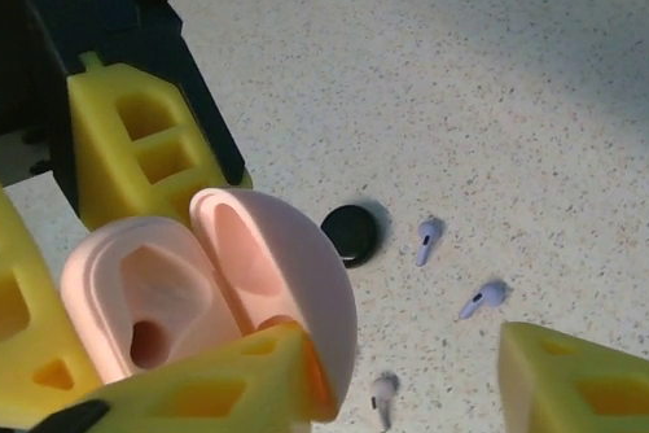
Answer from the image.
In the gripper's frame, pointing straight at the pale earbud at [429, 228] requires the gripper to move down.
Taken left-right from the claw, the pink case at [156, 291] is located 4.4 centimetres left.
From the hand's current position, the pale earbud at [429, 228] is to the right.
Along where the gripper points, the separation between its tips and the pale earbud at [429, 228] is 24.0 centimetres.
